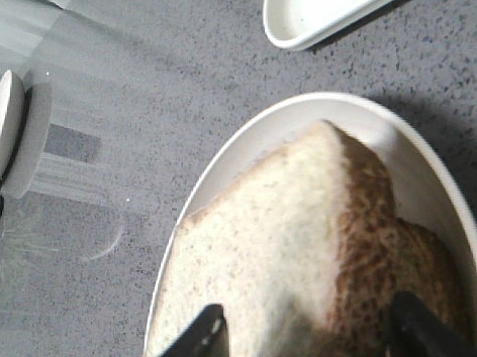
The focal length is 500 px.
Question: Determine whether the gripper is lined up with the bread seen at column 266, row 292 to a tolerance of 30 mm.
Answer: Yes.

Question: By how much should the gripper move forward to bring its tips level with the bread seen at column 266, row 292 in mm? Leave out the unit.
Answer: 24

